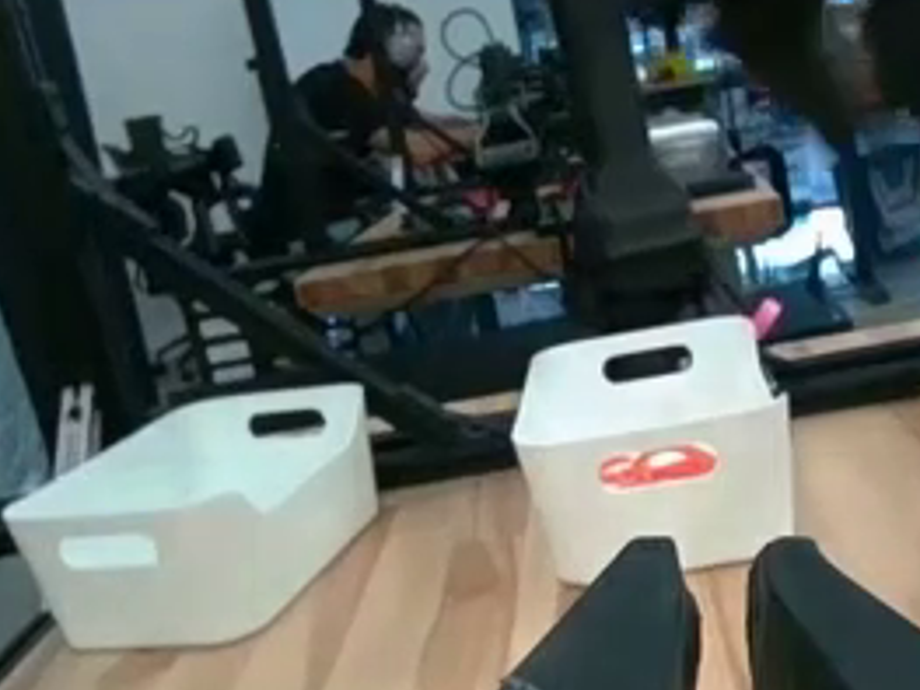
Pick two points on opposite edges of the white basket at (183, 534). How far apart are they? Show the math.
Actual span ≈ 19.5 cm
Opposite edges: (51, 604), (367, 445)
Apparent span = sqrt((367 - 51)^2 + (604 - 445)^2) = 354 px
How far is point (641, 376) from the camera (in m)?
0.713
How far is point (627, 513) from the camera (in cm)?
56.4
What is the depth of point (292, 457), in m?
0.740
